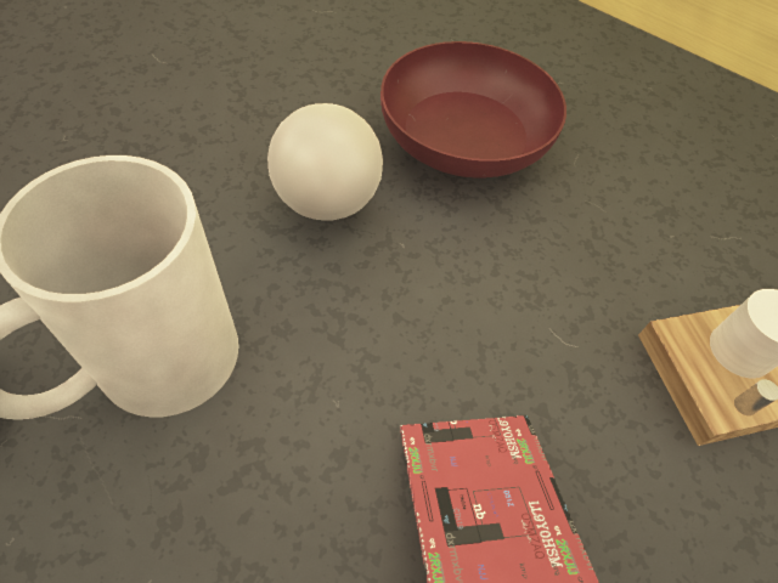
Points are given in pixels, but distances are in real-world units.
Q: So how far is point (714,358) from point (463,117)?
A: ~228 mm
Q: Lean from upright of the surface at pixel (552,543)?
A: ~69 deg
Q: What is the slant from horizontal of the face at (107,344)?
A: ~90 deg
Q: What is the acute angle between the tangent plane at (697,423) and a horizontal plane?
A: ~90 deg
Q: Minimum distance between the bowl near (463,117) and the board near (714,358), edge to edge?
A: ~121 mm
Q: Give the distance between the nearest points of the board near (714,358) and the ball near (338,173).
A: ~168 mm
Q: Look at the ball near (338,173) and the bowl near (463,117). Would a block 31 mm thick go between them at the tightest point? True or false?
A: false
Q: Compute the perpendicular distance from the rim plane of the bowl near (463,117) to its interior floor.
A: ~29 mm
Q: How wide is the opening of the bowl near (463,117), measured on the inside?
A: ~120 mm
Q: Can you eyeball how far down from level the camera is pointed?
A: ~56 deg
